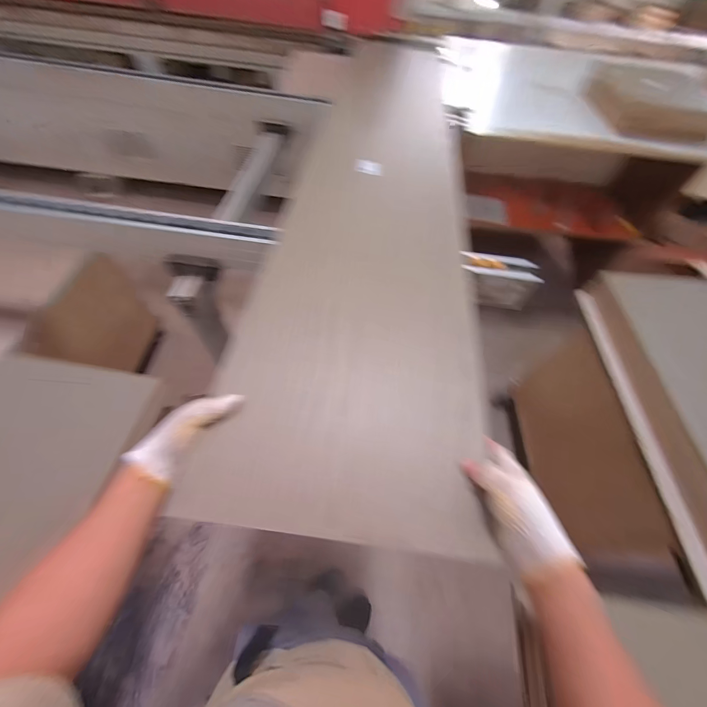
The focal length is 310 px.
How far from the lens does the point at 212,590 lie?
1.010 m

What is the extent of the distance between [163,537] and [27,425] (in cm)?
63.5

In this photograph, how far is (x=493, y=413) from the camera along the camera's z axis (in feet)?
4.671

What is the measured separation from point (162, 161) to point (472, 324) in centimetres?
213.0

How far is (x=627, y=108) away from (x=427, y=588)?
2036 mm

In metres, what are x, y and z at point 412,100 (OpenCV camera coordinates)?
(0.193, -0.823, 1.006)

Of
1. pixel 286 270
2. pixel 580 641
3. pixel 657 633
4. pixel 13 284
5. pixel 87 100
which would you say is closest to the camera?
pixel 580 641

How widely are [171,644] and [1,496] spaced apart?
86.1cm

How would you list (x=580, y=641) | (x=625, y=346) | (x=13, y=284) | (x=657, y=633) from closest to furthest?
(x=580, y=641) < (x=657, y=633) < (x=625, y=346) < (x=13, y=284)

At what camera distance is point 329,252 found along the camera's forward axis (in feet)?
2.068

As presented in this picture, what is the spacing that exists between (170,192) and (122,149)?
1.090 feet

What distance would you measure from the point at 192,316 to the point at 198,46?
1.652 m

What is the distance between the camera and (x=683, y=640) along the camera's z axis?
62.7 centimetres

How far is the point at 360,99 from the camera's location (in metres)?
1.020

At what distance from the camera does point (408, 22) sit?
130.0cm

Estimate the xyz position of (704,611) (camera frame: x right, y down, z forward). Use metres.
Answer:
(0.700, 0.513, 0.617)

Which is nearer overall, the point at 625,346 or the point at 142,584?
the point at 625,346

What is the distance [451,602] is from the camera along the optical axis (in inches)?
40.64

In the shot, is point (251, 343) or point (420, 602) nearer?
point (251, 343)

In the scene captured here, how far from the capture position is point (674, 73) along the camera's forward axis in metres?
1.213

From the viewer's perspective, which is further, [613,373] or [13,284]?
[13,284]

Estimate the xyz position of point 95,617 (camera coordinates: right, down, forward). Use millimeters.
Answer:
(-258, 265, 311)

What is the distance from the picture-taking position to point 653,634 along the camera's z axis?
672 millimetres
